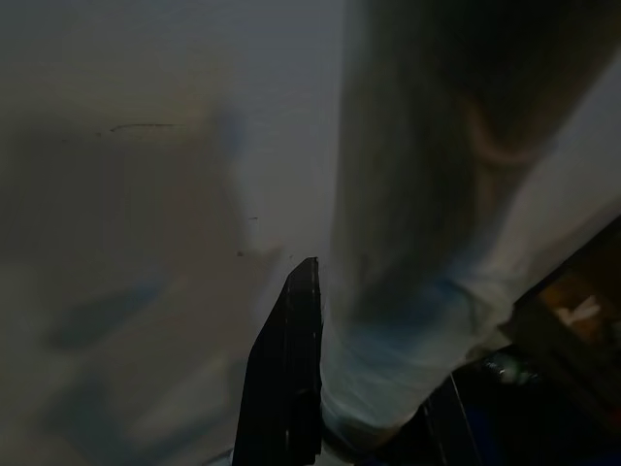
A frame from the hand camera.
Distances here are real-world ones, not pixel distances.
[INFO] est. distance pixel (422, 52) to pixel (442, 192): 2.1 cm.
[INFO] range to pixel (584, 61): 5.0 cm.
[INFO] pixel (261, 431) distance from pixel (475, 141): 5.3 cm.
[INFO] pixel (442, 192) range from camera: 4.7 cm.
